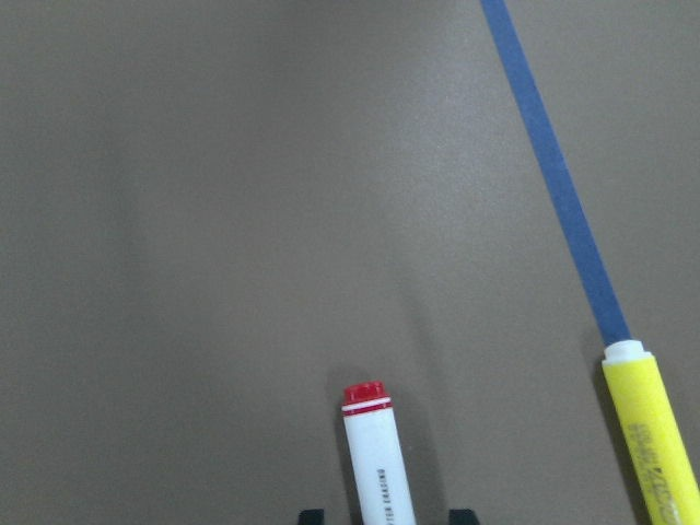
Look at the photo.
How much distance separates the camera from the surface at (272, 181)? 7.5 inches
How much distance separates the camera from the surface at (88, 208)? 7.3 inches
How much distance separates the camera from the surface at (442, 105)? 7.9 inches
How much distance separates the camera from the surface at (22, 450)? 6.4 inches
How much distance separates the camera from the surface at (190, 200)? 7.4 inches
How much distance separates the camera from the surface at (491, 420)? 6.7 inches
